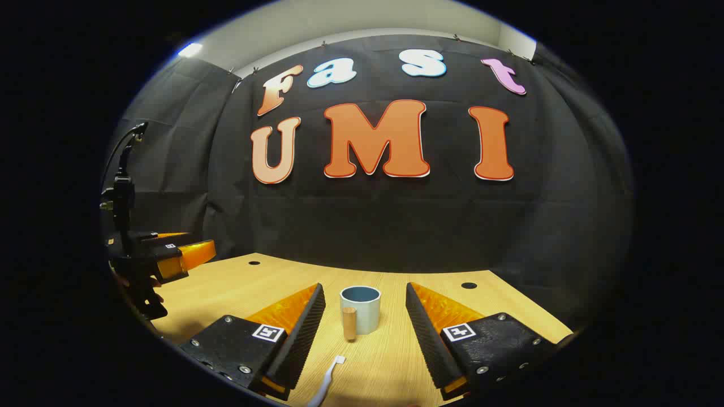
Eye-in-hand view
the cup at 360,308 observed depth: 27.8 cm
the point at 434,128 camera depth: 51.1 cm
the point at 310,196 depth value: 68.0 cm
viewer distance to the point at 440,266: 61.2 cm
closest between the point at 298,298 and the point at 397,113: the point at 298,298
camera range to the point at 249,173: 74.1 cm
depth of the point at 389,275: 62.8 cm
